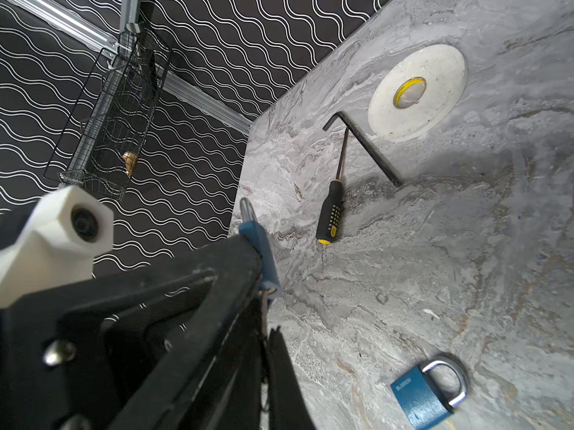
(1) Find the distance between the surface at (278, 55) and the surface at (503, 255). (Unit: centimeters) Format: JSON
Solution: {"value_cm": 58.5}
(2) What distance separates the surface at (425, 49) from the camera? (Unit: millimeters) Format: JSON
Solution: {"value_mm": 330}
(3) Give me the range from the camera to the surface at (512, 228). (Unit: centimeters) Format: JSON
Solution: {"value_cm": 22.4}
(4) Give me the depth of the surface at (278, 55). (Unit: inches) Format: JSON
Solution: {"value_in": 23.3}
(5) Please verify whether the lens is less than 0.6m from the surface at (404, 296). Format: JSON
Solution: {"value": true}
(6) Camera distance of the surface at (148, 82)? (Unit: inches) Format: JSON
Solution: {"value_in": 22.3}
